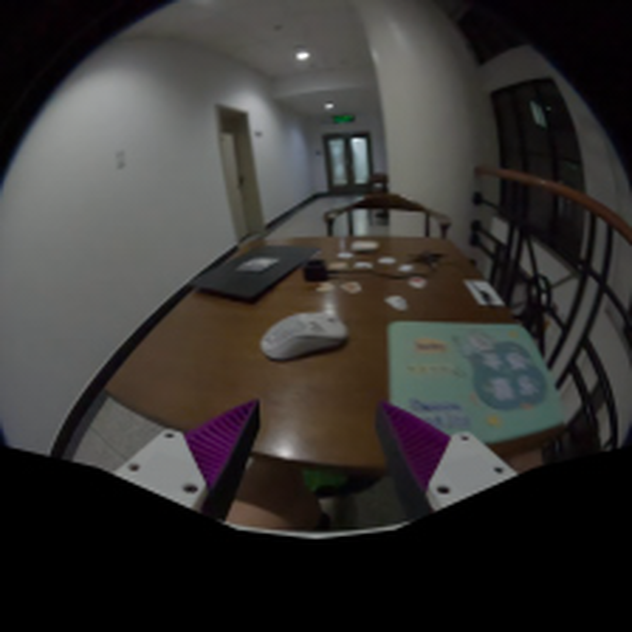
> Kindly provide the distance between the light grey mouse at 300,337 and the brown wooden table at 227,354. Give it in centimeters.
12.0
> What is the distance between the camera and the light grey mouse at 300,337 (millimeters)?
337
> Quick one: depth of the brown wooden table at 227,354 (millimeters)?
357
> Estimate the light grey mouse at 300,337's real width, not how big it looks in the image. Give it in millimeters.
64
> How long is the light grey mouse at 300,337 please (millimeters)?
124
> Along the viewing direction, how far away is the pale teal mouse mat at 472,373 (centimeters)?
26.8
